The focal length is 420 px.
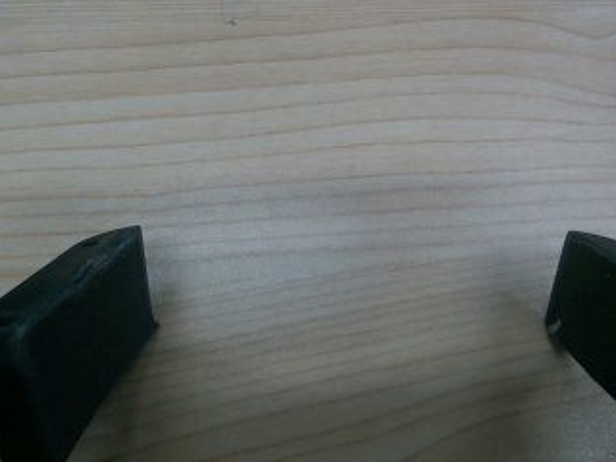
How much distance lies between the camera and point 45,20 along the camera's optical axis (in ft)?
0.458

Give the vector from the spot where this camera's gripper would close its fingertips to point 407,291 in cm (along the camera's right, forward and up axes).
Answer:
(1.4, -1.4, -0.7)

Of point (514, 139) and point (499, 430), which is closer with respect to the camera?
point (499, 430)

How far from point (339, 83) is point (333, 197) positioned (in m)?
0.040

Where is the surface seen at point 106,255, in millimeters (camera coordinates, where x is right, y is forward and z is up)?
(-35, 72, -4)

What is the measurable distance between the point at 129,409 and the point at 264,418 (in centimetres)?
2.9

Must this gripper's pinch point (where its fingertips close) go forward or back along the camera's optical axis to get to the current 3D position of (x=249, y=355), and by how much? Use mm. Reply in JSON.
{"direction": "back", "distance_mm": 20}

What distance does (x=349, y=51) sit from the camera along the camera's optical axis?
133 mm

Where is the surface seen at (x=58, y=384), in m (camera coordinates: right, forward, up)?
(-0.036, 0.060, -0.022)

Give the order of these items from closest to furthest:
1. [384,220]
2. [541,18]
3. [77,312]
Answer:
[77,312] → [384,220] → [541,18]

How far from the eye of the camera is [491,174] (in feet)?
0.373

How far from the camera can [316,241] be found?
0.105 meters

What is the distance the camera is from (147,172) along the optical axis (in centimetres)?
11.4

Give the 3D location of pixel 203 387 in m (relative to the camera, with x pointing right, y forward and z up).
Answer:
(-0.023, 0.091, -0.034)

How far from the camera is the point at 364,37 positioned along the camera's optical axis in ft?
0.445

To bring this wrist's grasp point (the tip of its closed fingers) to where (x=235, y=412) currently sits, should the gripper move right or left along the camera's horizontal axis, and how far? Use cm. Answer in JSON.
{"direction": "left", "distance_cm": 2.6}

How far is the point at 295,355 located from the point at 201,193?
0.049 metres

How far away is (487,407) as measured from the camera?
89 millimetres

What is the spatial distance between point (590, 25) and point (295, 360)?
0.476 feet

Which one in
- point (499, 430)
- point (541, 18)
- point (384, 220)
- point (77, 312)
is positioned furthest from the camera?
point (541, 18)

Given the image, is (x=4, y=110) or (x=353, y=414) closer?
(x=353, y=414)

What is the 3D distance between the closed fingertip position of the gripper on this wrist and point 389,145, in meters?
0.034

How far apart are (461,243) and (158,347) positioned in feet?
0.252

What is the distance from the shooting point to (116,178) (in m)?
0.113

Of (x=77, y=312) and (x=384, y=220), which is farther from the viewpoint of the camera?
(x=384, y=220)

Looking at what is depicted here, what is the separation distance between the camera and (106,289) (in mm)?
70

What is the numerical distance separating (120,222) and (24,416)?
5.9 centimetres
